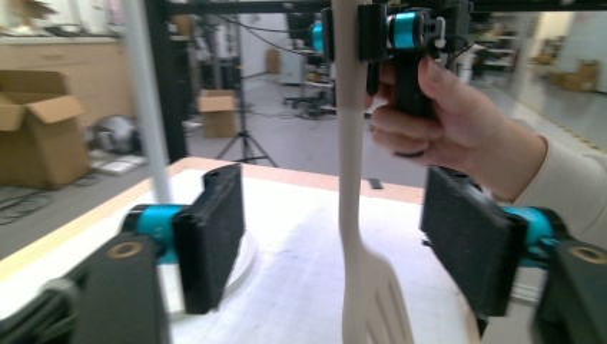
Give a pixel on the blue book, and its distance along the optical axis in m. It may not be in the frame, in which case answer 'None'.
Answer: None
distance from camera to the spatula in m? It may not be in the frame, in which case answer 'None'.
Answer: The spatula appears at a camera distance of 0.17 metres.
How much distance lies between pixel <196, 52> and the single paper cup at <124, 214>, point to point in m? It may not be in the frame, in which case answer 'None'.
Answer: None
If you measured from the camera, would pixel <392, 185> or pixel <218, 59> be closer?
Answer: Depth-wise, of pixel <392, 185> and pixel <218, 59>, the nearer is pixel <392, 185>.
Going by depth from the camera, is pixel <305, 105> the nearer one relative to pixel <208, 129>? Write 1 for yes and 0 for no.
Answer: 0
